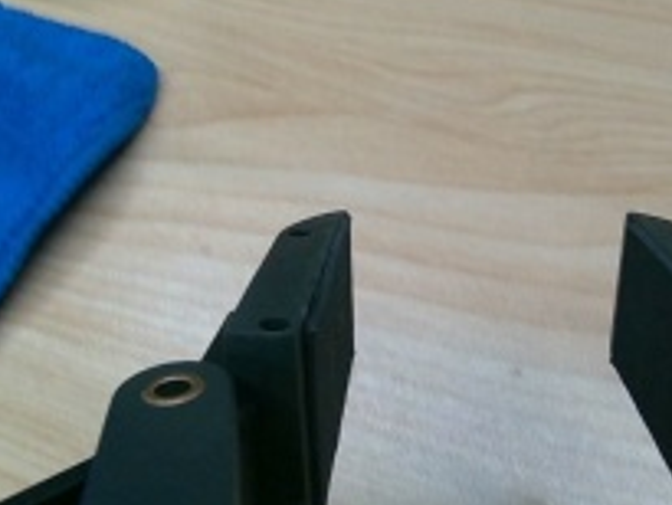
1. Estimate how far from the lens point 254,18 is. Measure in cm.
Roughly 22.2 centimetres from the viewpoint.
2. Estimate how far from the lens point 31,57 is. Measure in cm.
Roughly 19.4 centimetres from the viewpoint.
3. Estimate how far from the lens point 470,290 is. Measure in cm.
Roughly 15.4 centimetres from the viewpoint.
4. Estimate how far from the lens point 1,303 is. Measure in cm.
Roughly 16.1 centimetres from the viewpoint.
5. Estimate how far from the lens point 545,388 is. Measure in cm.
Roughly 13.8 centimetres from the viewpoint.
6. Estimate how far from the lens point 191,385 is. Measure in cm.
Roughly 7.2 centimetres from the viewpoint.
